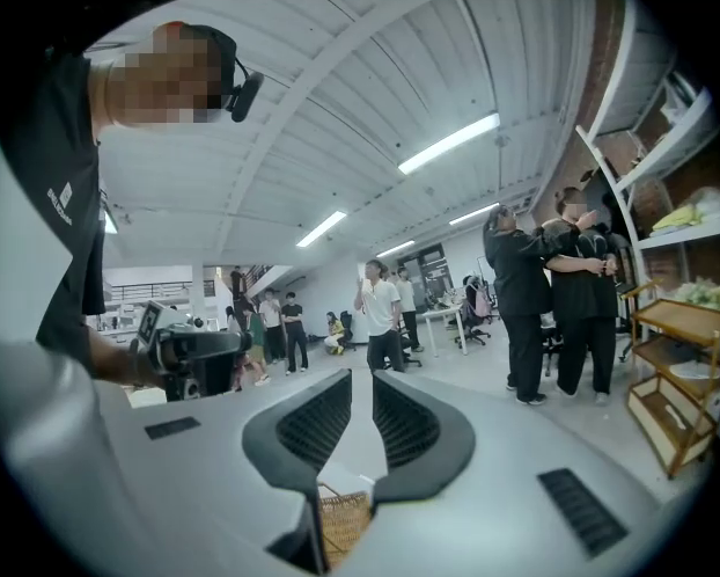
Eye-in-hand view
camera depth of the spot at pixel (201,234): 2.35m
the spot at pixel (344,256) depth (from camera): 5.01m
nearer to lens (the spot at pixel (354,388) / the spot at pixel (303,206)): the spot at pixel (354,388)
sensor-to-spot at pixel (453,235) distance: 4.81m
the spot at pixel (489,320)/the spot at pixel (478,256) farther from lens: the spot at pixel (478,256)
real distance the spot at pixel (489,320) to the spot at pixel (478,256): 1.98m
